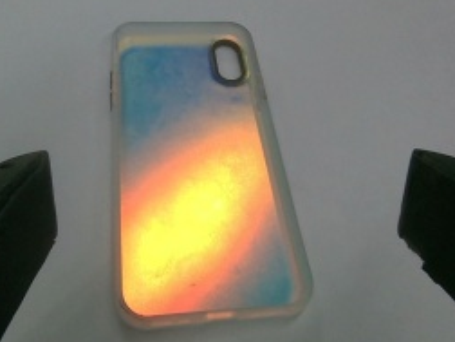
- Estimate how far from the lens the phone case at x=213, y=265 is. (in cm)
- 15.6 centimetres
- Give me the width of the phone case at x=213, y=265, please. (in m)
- 0.076 metres
